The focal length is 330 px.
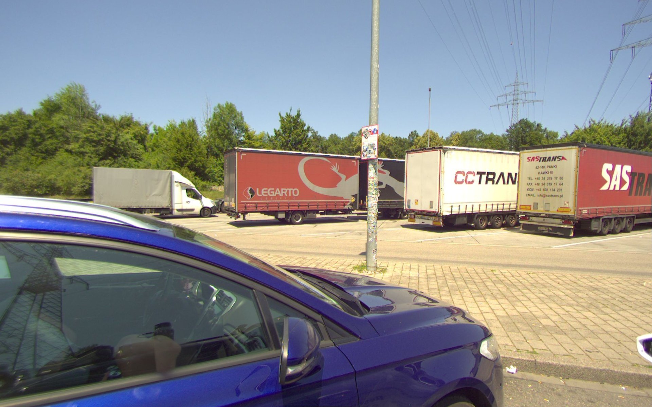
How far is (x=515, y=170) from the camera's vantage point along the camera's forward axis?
1596 centimetres

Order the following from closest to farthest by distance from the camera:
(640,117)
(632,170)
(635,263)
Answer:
(635,263)
(632,170)
(640,117)

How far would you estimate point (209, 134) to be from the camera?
44904mm

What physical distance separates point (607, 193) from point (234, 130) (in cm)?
3644

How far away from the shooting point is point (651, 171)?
18593 mm

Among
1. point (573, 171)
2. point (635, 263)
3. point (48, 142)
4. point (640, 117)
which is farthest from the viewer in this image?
point (48, 142)

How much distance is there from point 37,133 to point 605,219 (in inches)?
2087

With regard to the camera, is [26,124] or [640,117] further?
[26,124]

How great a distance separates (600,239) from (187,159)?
35410 millimetres

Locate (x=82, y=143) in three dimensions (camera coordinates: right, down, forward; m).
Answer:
(-26.64, -6.49, 36.15)

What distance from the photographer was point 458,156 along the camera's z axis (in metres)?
16.4

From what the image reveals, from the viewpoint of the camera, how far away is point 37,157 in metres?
37.0

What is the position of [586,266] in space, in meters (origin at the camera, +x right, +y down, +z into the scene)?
(6.01, 1.37, 7.79)

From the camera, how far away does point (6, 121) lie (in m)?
38.5

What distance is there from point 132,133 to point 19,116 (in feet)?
38.3

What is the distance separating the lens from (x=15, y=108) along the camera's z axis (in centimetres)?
4141

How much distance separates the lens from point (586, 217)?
15267 millimetres

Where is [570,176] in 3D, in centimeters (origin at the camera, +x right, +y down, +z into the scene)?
(1014, -118, 1401)

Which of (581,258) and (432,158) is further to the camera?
(432,158)

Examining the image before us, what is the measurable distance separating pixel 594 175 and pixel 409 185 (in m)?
8.21

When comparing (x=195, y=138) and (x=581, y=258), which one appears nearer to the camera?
(x=581, y=258)

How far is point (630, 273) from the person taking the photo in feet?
20.8

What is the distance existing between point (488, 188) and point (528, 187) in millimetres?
2206
